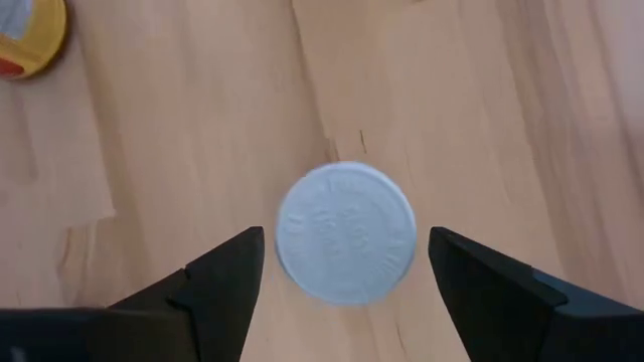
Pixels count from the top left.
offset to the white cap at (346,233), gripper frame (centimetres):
left 0.2 / up 0.5 / back 0.5
